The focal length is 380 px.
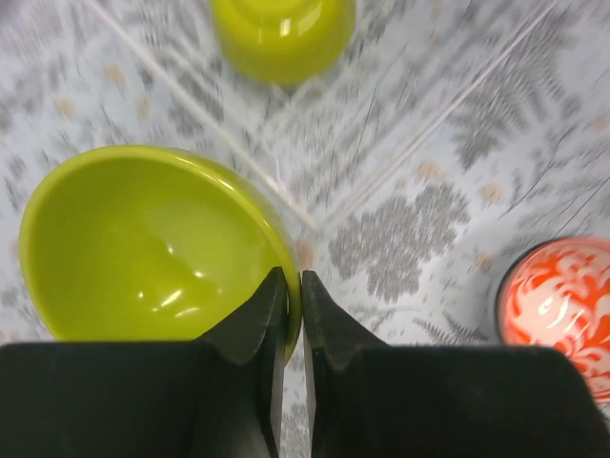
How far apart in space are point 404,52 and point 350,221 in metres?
0.16

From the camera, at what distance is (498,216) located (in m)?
0.33

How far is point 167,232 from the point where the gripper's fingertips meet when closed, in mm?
70

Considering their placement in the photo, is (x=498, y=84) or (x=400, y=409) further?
(x=498, y=84)

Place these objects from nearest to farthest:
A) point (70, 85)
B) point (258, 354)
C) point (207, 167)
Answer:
1. point (258, 354)
2. point (207, 167)
3. point (70, 85)

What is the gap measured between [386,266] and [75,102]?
328mm

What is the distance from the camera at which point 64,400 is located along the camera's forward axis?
0.03 meters

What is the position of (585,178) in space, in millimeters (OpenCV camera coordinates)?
(253, -47, 324)

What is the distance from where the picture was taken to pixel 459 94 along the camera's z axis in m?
0.33

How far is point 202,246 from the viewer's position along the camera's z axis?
183 millimetres

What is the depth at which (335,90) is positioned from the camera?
33.3 centimetres

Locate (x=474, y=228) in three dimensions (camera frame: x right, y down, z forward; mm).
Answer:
(158, -4, 333)

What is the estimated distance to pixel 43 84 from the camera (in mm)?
349

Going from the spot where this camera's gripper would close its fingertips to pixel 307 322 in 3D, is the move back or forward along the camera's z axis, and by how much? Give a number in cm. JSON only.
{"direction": "back", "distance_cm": 4.1}

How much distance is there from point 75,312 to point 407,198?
270mm

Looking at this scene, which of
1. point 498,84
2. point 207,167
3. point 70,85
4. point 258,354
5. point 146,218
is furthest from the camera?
point 70,85

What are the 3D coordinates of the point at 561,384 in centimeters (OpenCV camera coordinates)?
(2.3, 1.3, 3.2)

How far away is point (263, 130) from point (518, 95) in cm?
22.6

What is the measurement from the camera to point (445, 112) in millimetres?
328

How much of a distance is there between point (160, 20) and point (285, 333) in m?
0.33

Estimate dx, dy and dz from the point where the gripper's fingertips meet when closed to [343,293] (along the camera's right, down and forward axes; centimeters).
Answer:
(4.4, 3.8, 19.6)

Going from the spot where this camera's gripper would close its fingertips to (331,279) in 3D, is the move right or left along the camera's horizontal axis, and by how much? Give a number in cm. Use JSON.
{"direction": "right", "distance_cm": 3.2}

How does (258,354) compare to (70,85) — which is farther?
(70,85)

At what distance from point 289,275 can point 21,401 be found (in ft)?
0.32

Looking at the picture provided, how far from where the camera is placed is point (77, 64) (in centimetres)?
34.6

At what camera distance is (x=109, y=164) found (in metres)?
0.13

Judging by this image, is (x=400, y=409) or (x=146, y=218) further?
(x=146, y=218)
